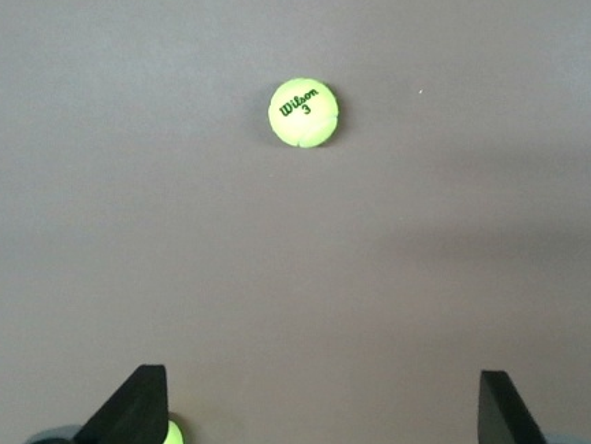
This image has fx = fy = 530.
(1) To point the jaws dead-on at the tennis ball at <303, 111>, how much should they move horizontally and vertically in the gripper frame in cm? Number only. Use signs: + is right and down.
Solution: (-4.1, -11.4)
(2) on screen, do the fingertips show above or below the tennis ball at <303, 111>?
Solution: below
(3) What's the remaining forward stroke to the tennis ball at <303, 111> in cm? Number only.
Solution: 34.8
